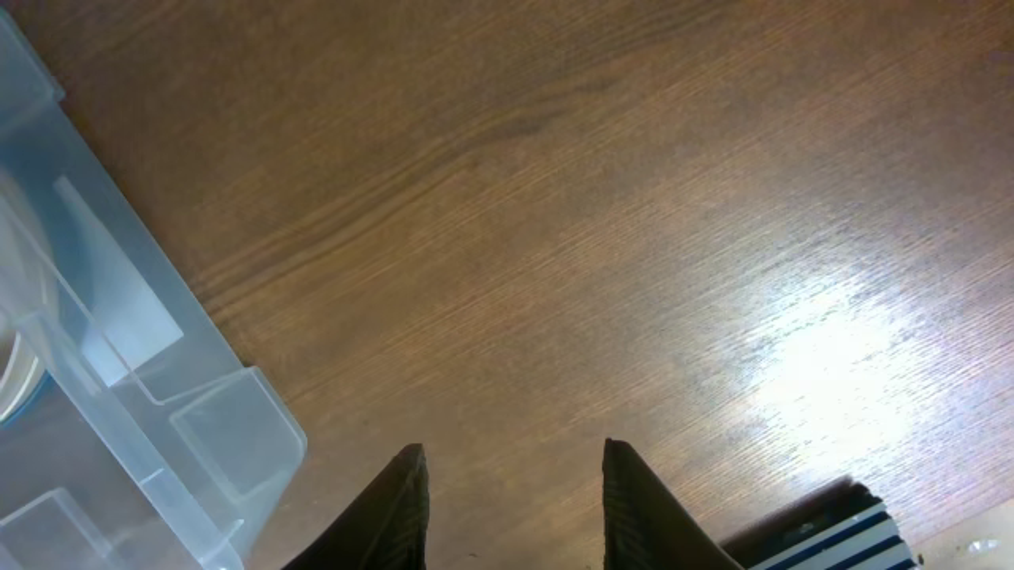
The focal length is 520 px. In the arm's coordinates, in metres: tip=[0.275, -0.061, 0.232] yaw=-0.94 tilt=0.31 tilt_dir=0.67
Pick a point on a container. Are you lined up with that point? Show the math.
Container: at (143, 372)
Spot straight below the gripper: (508, 291)
Error right in the picture ~ -0.246 m
Error up in the picture ~ -0.058 m
Picture right, in the arm's axes = (cos(yaw), sin(yaw)) = (cos(-0.94), sin(-0.94)) = (0.590, -0.808)
Picture up, in the arm's axes = (-sin(yaw), cos(yaw)) = (0.808, 0.590)
Move = error right * picture right + error up * picture up = -0.246 * (0.590, -0.808) + (-0.058) * (0.808, 0.590) = (-0.192, 0.165) m
Target = tip + move = (0.275, -0.061) + (-0.192, 0.165) = (0.083, 0.104) m
Length of the move = sqrt((-0.192)**2 + 0.165**2) = 0.253 m
Lined up (within 0.02 m)? 0.253 >= 0.02, so no
